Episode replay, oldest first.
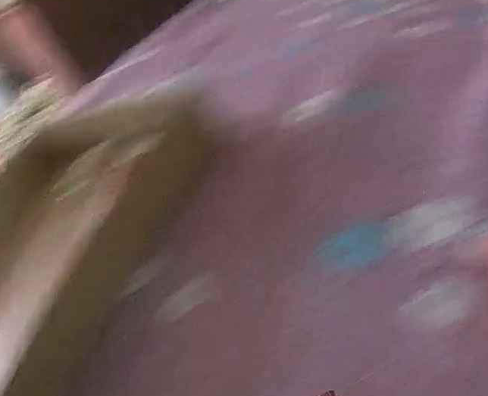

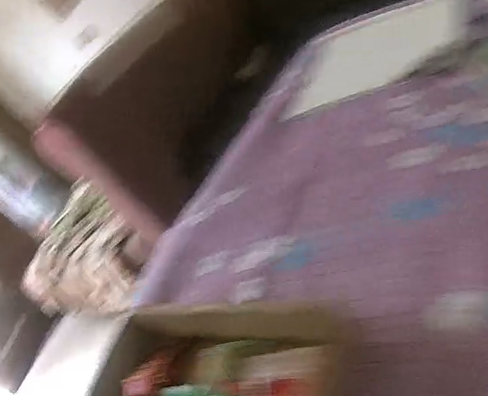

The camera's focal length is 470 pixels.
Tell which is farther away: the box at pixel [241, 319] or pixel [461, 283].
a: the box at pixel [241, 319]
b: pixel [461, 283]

a

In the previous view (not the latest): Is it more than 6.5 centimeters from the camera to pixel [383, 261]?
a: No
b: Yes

b

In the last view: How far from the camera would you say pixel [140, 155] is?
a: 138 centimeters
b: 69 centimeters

a

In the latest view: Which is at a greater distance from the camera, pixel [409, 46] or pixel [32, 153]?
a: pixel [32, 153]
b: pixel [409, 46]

a

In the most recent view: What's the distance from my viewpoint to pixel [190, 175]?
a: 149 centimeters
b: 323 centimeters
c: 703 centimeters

a

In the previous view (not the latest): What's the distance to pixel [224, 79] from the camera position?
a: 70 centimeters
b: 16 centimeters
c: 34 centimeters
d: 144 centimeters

c

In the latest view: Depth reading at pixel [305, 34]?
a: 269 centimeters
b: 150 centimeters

b

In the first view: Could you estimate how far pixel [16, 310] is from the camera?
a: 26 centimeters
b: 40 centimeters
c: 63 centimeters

a

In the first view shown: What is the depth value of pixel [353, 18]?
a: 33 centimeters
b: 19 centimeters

a

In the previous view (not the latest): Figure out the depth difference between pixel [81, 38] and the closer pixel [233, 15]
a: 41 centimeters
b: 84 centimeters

b

